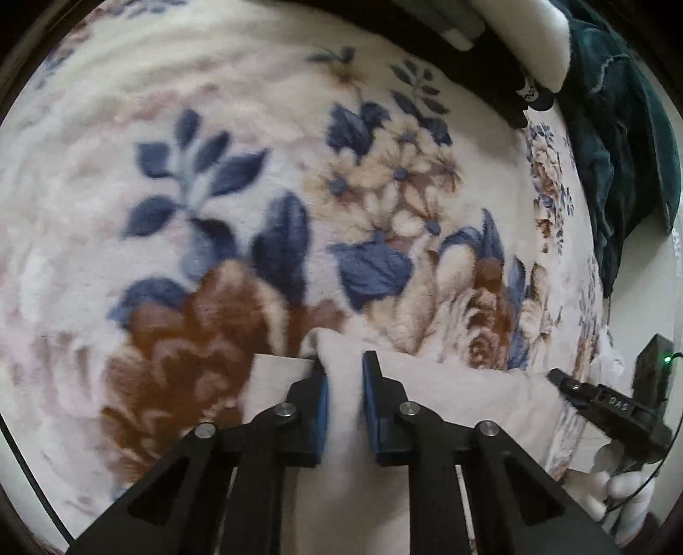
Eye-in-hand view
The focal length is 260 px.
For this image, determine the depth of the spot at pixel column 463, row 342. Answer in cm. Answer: The camera sees the spot at pixel column 463, row 342 at a depth of 17.1 cm.
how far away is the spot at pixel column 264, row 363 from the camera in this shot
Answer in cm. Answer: The spot at pixel column 264, row 363 has a depth from the camera of 11.8 cm.
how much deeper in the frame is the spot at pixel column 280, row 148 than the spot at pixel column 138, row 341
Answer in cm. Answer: The spot at pixel column 280, row 148 sits deeper in the scene than the spot at pixel column 138, row 341, by 2.7 cm.
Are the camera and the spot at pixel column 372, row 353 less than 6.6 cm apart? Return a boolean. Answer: False
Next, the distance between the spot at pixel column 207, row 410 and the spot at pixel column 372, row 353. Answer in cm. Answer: Measured point to point, the spot at pixel column 207, row 410 and the spot at pixel column 372, row 353 are 9.0 cm apart.
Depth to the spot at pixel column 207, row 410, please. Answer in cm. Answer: Along the camera's viewing axis, the spot at pixel column 207, row 410 is 11.2 cm out.
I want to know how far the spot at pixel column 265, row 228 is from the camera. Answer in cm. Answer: The depth of the spot at pixel column 265, row 228 is 12.5 cm.
